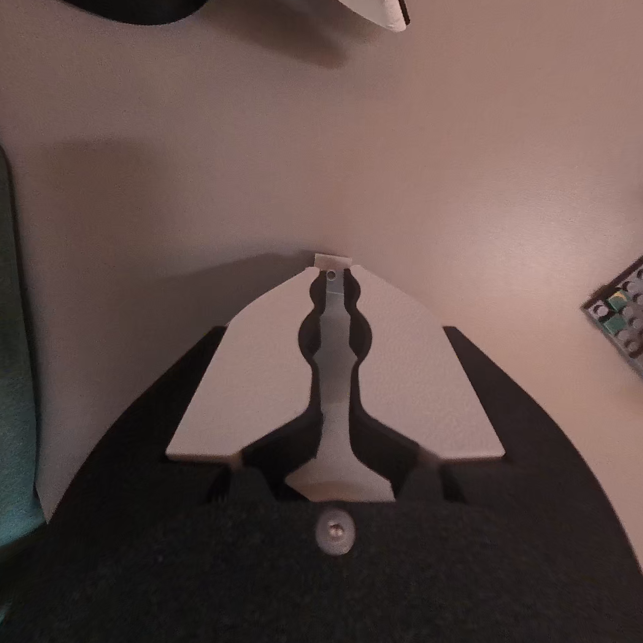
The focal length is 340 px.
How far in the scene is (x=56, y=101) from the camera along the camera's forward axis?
146 millimetres

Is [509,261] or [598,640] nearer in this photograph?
[598,640]

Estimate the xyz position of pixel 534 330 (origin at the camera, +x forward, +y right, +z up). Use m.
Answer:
(0.162, 0.104, -0.004)

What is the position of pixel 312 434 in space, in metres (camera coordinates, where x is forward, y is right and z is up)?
(0.075, -0.002, -0.023)

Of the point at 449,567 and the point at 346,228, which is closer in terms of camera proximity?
the point at 449,567

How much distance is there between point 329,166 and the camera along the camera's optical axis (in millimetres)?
147

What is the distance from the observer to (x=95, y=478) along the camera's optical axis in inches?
2.54

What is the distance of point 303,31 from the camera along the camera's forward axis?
0.434ft

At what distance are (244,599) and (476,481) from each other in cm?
4.0

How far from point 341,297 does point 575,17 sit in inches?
5.95

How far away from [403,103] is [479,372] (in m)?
0.12

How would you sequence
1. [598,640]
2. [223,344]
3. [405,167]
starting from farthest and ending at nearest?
[405,167] → [223,344] → [598,640]

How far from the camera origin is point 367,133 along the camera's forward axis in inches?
5.59

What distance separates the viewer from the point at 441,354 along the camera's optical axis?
86 mm

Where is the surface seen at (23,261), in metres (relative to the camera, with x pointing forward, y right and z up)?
(0.168, -0.142, 0.030)

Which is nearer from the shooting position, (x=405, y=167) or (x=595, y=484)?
(x=595, y=484)

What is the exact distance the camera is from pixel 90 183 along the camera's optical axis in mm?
156

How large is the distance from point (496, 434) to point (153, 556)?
0.200 feet

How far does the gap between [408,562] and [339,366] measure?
0.12m

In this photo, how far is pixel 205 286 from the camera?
0.17m

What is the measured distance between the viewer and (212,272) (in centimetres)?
16.4

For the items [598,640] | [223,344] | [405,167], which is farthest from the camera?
[405,167]

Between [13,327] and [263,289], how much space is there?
0.11 m
